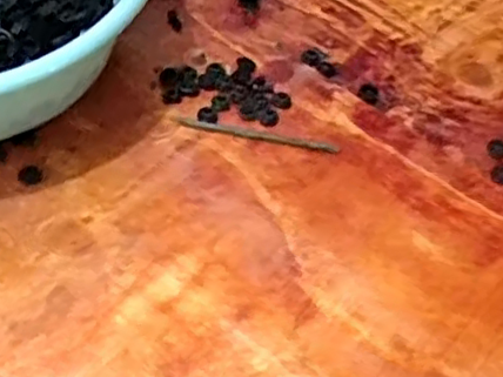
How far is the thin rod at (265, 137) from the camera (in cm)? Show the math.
Edge pixels: (172, 120), (339, 149)
Real size ~ 11.7 cm
Size in the image = sqrt((339 - 172)**2 + (149 - 120)**2) = 169 px
Focal length ~ 740 px
Depth = focal length * real size / size in the image = 740 * 11.7 / 169 = 51.2 cm
